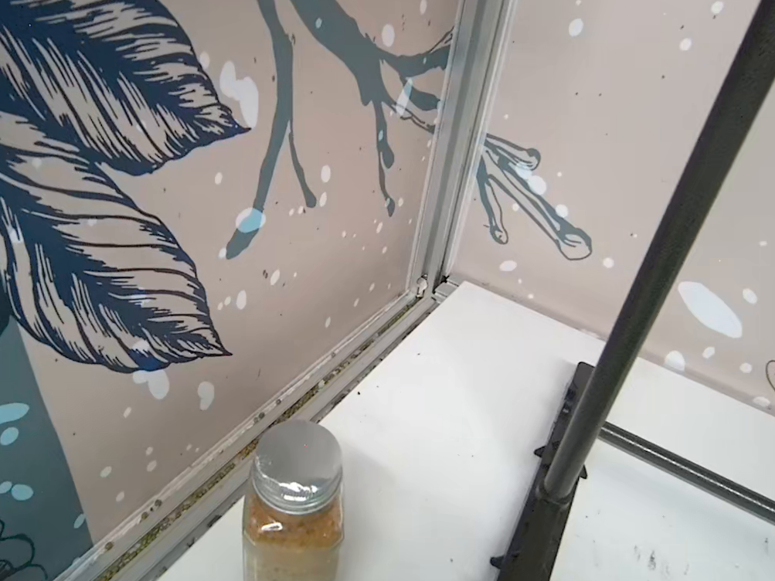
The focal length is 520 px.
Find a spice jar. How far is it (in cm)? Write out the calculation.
Position in the image: (291, 537)
Edge pixels: (242, 525), (344, 525)
Apparent size = 344 - 242 = 102 px
Real size ≈ 4.9 cm
Distance = focal length · real size / apparent size = 520 · 4.9 / 102 = 25.0 cm
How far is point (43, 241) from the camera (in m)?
0.258
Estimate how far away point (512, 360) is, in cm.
49.2
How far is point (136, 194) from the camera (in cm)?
29.1
